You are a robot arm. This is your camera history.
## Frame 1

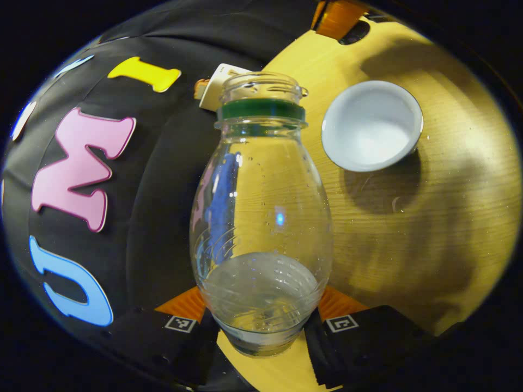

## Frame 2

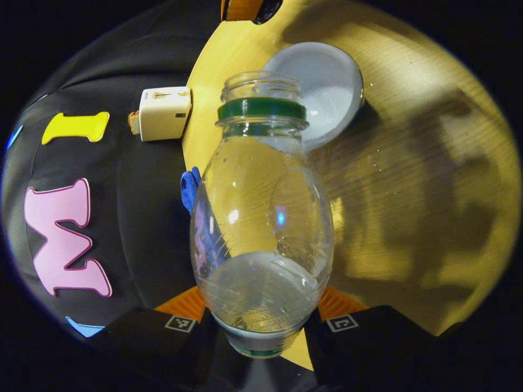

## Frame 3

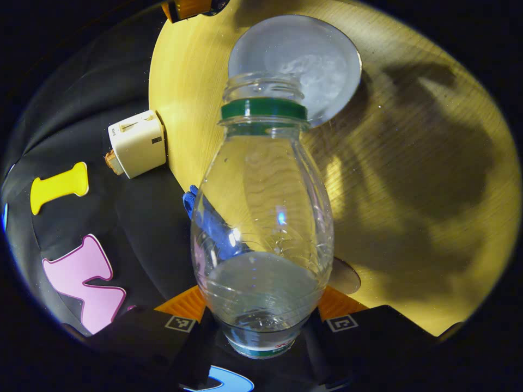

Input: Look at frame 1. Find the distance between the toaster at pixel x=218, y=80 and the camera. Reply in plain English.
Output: The photo places the toaster at pixel x=218, y=80 at a depth of 15.4 inches.
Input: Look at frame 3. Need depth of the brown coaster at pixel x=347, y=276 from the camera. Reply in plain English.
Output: The estimated depth of the brown coaster at pixel x=347, y=276 from the camera is 7.1 inches.
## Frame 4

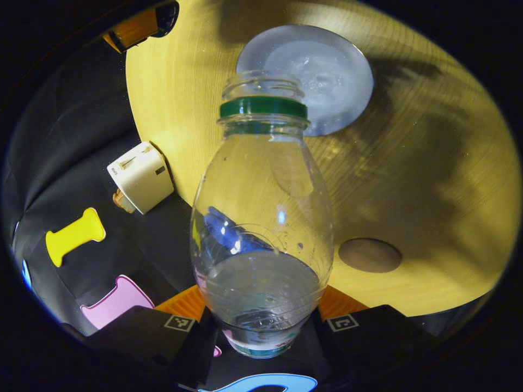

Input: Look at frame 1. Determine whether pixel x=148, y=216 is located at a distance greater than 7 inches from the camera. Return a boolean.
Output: True
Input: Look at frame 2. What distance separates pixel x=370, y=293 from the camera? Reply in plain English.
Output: Pixel x=370, y=293 is at a depth of 4.1 inches.
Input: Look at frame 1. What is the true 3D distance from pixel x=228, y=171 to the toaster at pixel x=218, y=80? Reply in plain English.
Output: Taking depth into account, pixel x=228, y=171 and the toaster at pixel x=218, y=80 are 20.0 inches apart.
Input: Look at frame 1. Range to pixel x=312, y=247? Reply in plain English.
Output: The depth of pixel x=312, y=247 is 2.8 inches.
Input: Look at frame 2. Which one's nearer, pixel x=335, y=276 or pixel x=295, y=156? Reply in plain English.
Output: Weighing pixel x=335, y=276 against pixel x=295, y=156 for camera distance, the nearer is pixel x=295, y=156.
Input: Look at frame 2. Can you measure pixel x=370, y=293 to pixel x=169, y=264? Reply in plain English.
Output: The segment joining pixel x=370, y=293 and pixel x=169, y=264 has a length of 17.8 inches.
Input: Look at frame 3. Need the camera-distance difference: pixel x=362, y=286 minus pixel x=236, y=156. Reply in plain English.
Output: The difference in camera distance, pixel x=362, y=286 minus pixel x=236, y=156, is 3.9 inches.
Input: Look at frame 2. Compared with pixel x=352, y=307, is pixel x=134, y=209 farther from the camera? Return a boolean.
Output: True
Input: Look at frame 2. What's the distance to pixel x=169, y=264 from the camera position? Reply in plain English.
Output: The estimated depth of pixel x=169, y=264 from the camera is 15.1 inches.
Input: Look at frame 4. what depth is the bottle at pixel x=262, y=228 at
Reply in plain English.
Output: The depth at the bottle at pixel x=262, y=228 is 2.7 inches.
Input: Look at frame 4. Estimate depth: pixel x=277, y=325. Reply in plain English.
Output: Along the camera's viewing axis, pixel x=277, y=325 is 2.7 inches out.
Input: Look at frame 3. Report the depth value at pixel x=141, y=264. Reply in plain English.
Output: Measured from the camera, pixel x=141, y=264 is 13.1 inches away.
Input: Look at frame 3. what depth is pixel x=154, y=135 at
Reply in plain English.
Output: Seen from the camera, pixel x=154, y=135 lies at a depth of 15.9 inches.
